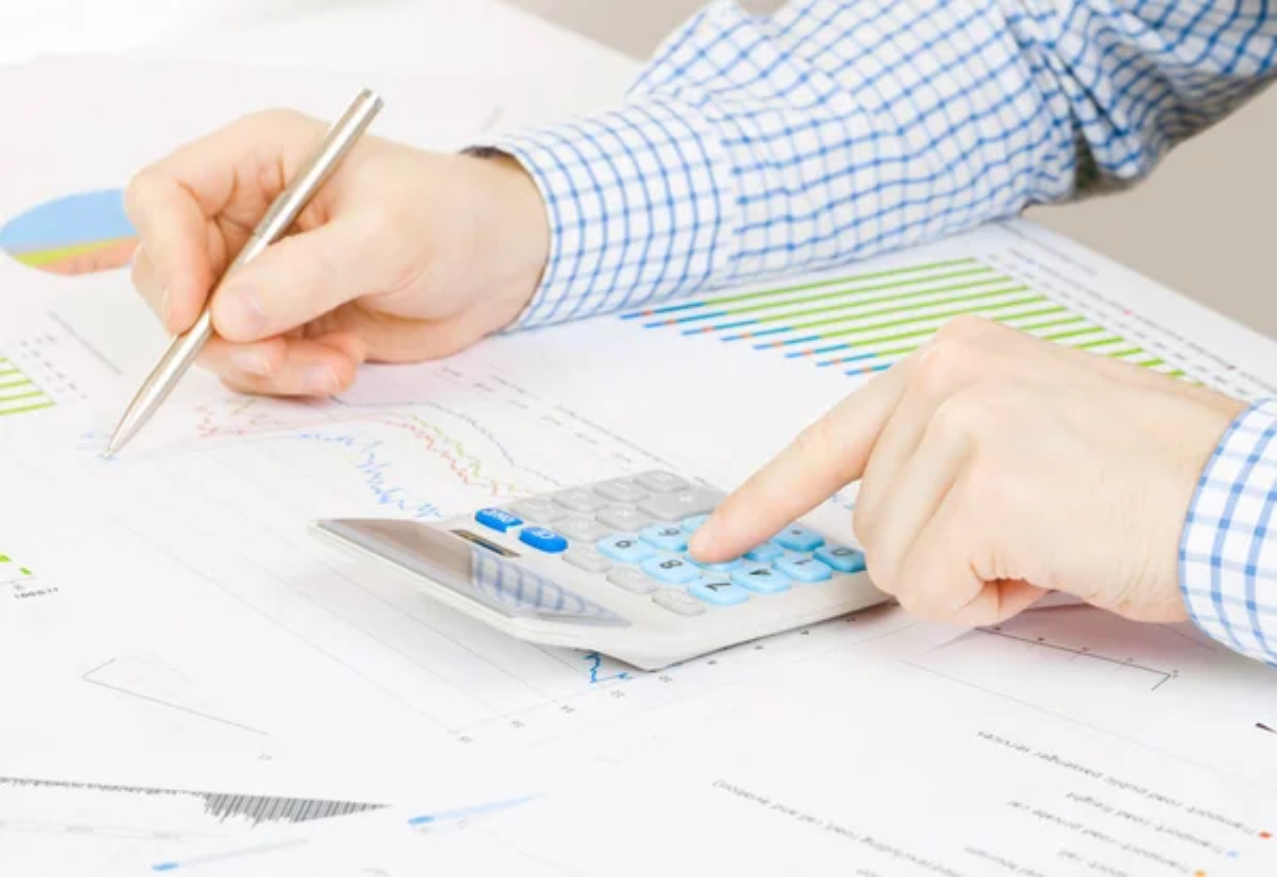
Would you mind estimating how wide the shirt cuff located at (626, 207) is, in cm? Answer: 8.2 centimeters
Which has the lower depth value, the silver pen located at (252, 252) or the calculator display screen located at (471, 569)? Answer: The calculator display screen
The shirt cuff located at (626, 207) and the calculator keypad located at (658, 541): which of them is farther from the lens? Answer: The shirt cuff
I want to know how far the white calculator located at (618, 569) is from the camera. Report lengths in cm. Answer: 70.7 centimeters
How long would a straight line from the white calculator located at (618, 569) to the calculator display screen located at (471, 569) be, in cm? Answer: 4.0 centimeters
